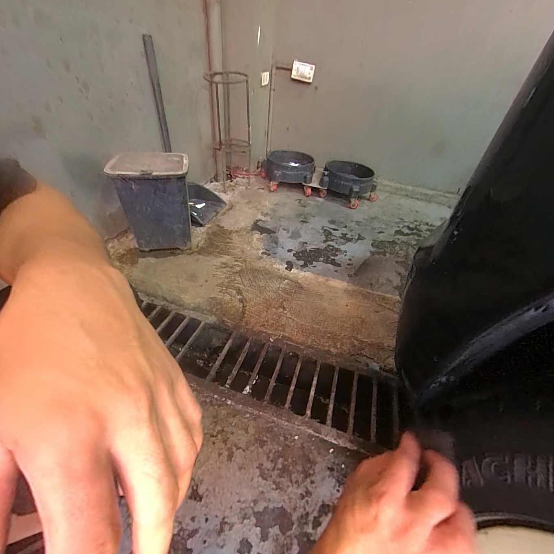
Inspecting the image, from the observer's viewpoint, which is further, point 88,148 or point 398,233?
point 398,233

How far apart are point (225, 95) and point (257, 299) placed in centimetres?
100.4

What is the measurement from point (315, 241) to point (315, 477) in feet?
2.777

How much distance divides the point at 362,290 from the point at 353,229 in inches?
16.92

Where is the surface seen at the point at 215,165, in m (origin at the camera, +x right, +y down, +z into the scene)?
(-0.372, -0.672, 1.514)

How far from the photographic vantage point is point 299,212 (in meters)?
1.333

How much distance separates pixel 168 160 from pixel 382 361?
38.16 inches

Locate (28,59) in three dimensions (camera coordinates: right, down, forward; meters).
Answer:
(-0.614, -0.537, 0.620)

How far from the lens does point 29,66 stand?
0.625m

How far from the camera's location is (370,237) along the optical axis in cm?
119.3

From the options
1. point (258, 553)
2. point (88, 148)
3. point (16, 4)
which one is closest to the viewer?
point (258, 553)

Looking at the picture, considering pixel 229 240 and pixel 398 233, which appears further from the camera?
pixel 398 233

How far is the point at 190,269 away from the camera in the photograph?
2.914 ft

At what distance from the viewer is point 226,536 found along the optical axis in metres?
0.420

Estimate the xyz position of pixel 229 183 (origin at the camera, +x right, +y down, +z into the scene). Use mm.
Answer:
(-287, -565, 1517)

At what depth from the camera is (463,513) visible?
0.212 m

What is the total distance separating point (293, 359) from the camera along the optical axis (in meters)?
0.721

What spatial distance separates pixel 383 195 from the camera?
1.574 metres

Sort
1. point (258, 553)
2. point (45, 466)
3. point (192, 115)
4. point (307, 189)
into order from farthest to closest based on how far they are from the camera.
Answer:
point (307, 189), point (192, 115), point (258, 553), point (45, 466)

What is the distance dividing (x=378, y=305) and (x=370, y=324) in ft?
0.330

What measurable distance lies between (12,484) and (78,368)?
52mm

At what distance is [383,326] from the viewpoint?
801 mm

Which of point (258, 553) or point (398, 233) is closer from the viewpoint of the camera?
point (258, 553)
